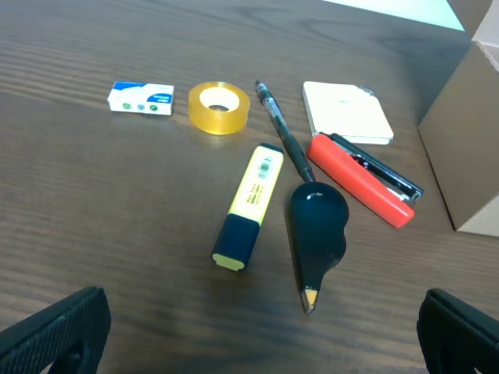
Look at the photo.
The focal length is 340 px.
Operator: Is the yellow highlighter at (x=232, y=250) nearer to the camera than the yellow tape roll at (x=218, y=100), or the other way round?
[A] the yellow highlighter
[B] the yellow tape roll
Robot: A
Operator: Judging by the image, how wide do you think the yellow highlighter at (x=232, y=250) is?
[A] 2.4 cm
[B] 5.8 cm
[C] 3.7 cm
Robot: A
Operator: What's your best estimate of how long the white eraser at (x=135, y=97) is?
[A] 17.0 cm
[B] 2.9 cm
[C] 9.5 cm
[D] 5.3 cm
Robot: D
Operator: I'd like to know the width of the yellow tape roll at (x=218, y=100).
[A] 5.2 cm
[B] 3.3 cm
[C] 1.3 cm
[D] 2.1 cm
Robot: A
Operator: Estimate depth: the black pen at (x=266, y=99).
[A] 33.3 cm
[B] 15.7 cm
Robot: A
